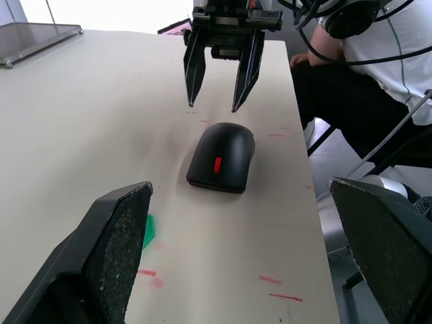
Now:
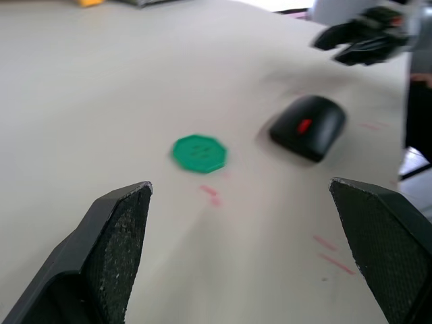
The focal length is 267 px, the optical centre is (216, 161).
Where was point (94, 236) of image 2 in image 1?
on the gripper
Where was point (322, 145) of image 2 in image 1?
[240, 176]
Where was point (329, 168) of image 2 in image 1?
[253, 193]
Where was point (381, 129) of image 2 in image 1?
[284, 134]
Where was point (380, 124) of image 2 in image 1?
[282, 129]
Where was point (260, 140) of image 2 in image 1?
[181, 188]
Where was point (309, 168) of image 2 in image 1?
[234, 202]
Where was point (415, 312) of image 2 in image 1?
on the gripper
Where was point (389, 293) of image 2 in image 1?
on the gripper
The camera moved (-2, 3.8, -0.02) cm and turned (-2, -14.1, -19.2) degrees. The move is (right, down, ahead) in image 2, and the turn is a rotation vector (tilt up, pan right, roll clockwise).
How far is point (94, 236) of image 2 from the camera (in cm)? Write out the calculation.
In image 1: it moves with the camera, so can't triangulate
Estimated depth ≈ 6.1 cm
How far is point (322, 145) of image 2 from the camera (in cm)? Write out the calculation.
In image 1: (240, 176)
Lens distortion: small
With the camera's turn undone = (240, 176) rotated by (2, 14.1, 19.2) degrees = (303, 186)
Disparity in y = 186 - 145 = 41 px
Pixels from centre = 186 - 161 = 25 px
Depth = (focal length * move down - pixels from centre * move ahead) / disparity = (267 * 3.8 - 25 * (-0.02)) / 41 = (1014.6 - (-0.5)) / 41 = 1015.1 / 41 = 24.8 cm
